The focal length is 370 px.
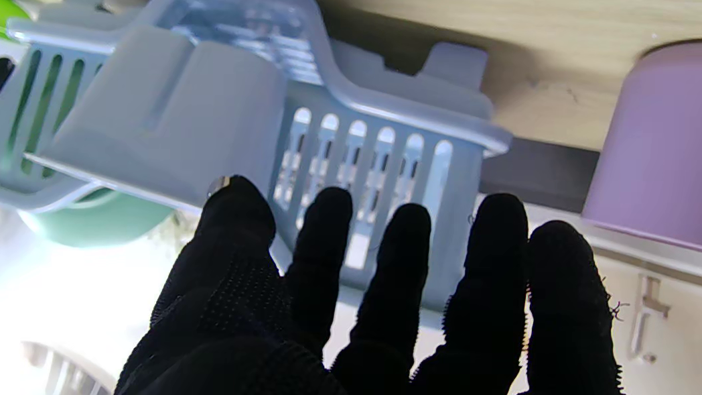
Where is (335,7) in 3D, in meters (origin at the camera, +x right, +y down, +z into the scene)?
(-0.010, -0.131, 0.252)

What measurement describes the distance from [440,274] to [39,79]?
13.44 inches

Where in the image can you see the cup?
(681, 147)

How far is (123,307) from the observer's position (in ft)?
2.916

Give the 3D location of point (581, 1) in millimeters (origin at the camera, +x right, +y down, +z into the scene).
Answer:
(114, -96, 178)

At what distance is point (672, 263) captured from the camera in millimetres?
468

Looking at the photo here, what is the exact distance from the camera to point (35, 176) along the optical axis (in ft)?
0.914

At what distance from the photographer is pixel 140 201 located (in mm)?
282

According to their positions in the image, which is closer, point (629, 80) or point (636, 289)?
point (629, 80)

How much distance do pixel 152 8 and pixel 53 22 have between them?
0.088 m

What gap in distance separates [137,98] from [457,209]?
208 mm

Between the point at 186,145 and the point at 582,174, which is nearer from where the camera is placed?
the point at 186,145

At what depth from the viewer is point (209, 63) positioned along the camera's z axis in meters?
0.214

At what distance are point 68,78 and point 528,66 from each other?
351mm

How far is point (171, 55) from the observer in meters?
0.216

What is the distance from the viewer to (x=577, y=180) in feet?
1.672

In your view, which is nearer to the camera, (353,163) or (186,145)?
(186,145)

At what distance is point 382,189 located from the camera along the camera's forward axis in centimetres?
25.3
